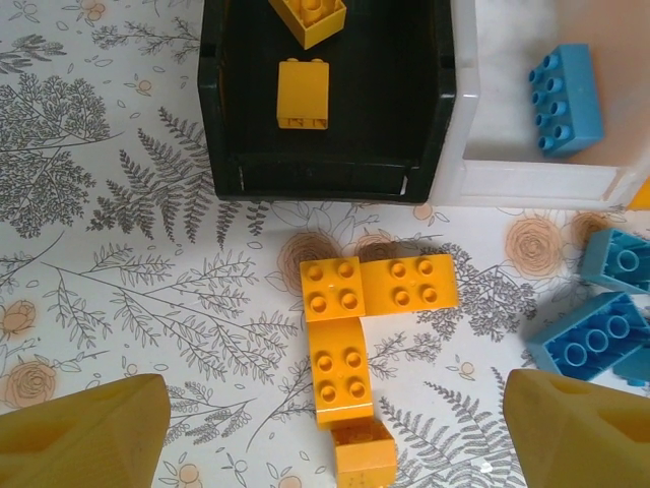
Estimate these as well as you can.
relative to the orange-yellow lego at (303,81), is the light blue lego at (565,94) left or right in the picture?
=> right
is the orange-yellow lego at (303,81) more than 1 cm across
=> yep
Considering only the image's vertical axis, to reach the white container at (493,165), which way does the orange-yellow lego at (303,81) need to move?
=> down
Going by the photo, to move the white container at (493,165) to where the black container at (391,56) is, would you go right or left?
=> left
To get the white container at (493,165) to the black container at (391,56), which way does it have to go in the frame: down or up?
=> up
